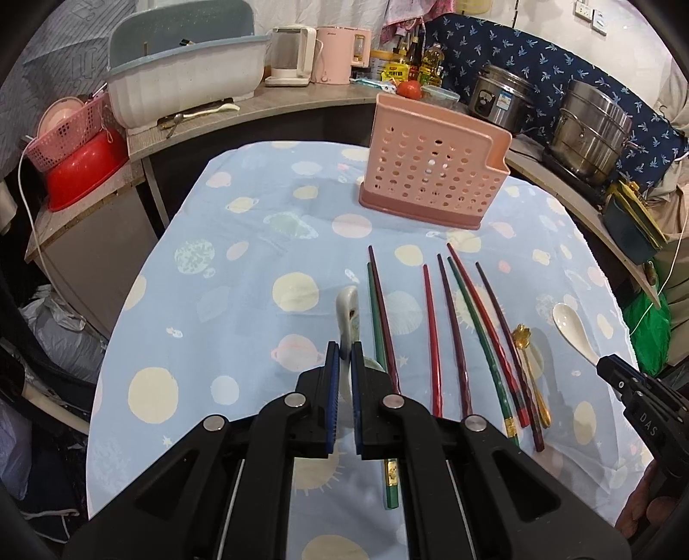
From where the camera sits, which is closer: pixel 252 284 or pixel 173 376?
pixel 173 376

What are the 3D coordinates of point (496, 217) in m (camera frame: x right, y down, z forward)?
(0.253, -0.104, 0.382)

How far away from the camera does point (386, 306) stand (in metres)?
0.26

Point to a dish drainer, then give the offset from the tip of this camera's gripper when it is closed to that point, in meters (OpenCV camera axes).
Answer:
[185, 82], offset (-0.341, -0.459, 0.239)

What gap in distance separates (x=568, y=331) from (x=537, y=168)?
0.62m

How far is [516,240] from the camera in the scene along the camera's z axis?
1.152ft

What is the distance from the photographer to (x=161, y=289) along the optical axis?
0.23 m

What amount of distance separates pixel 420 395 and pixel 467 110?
4.179 feet

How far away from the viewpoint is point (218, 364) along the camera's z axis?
199 millimetres

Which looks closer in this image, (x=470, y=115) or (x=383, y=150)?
(x=383, y=150)

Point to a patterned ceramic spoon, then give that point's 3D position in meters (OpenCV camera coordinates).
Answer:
(348, 312), at (0.002, 0.016, 0.134)

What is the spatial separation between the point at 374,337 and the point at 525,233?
1.084 feet

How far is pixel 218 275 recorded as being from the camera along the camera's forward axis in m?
0.26

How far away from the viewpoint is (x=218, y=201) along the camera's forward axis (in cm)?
32.9

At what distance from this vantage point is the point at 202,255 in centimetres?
27.1

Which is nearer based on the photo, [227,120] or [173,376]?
[173,376]

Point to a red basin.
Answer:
(82, 172)

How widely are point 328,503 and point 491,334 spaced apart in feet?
0.73

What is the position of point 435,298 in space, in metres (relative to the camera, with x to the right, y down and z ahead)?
(0.096, 0.020, 0.270)

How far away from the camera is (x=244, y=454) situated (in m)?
0.06
